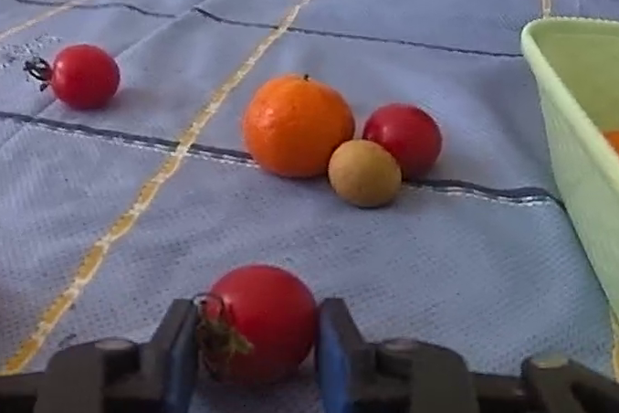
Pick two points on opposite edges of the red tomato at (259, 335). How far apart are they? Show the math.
Real size ≈ 2.5 cm
Opposite edges: (259, 264), (259, 385)
Size in pixels = 385 − 264 = 121 px
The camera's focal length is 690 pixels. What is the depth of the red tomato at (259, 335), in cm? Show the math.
Distance = focal length × real size ÷ size in pixels = 690 × 2.5 ÷ 121 = 14.3 cm
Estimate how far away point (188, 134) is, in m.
0.271
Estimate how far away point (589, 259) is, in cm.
19.8
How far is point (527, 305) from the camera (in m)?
0.182
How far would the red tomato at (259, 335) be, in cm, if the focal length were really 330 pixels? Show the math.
Distance = focal length × real size ÷ size in pixels = 330 × 2.5 ÷ 121 = 6.8 cm
